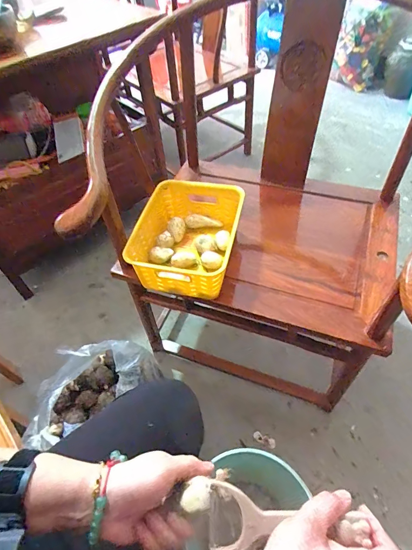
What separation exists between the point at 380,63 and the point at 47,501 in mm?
2183

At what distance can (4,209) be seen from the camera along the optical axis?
3.409 feet

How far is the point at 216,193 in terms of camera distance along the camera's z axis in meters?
0.767

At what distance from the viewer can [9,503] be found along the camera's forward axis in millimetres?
300

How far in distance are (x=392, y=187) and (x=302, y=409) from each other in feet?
1.983

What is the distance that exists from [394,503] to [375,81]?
6.229 feet

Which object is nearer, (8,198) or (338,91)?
(8,198)

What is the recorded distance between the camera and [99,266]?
1252 mm

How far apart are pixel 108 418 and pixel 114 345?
0.274 metres

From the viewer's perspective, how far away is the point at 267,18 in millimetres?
1796

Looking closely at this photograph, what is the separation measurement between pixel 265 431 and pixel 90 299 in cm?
69.7

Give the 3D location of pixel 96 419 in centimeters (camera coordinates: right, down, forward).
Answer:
(-16.7, 22.1, 51.8)

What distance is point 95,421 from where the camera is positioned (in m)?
0.516

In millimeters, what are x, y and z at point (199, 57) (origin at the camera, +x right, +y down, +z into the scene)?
(-28, -914, 1414)

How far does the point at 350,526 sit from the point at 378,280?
1.596 ft

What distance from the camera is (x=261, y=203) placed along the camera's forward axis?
820mm

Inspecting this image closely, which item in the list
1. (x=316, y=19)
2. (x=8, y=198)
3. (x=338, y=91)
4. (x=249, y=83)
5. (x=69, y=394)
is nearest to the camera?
(x=316, y=19)

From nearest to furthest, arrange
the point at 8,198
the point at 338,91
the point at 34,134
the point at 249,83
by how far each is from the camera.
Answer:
1. the point at 8,198
2. the point at 34,134
3. the point at 249,83
4. the point at 338,91

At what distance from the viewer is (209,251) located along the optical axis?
2.362 feet

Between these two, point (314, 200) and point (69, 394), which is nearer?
point (69, 394)

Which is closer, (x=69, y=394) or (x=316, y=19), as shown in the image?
(x=316, y=19)

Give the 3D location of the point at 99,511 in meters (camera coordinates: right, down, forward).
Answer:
(-0.096, 0.211, 0.304)

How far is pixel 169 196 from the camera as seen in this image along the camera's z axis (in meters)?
0.767
